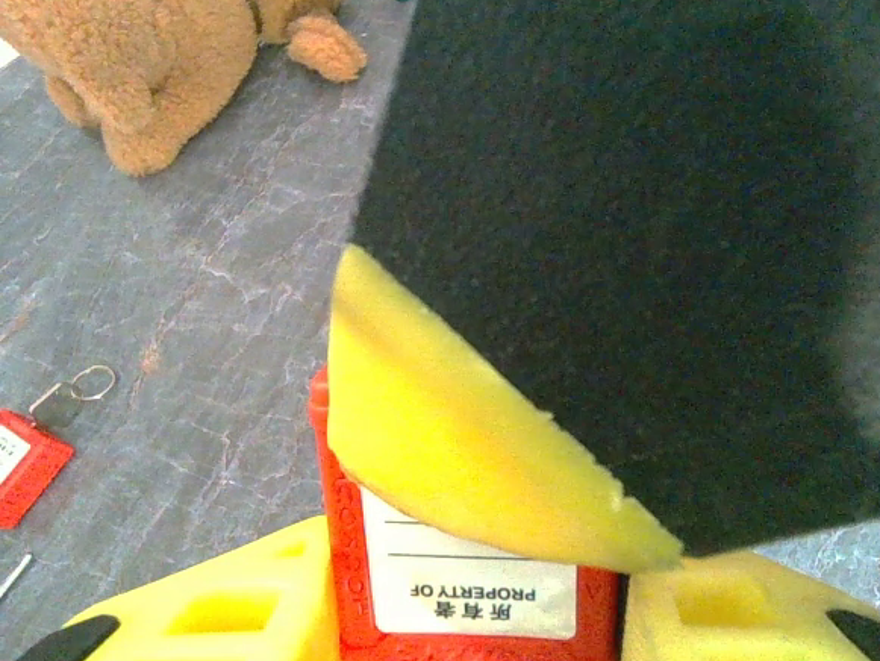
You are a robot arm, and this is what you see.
If the robot finishes with the red key tag seen at (35, 455) and moves on to the white label seen at (435, 581), is its sideways motion in the image to the right or left? Answer in JSON.
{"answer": "right"}
To get the white label seen at (435, 581) sliding away from the red key tag seen at (35, 455), which side of it do I hit, right or left, camera view? Answer in JSON.
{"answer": "left"}
Measuring the gap starting at the teddy bear seen at (143, 46) and ending at the gripper, which direction would the ruler point, from the camera's view, left or right? Answer in JSON.
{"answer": "right"}
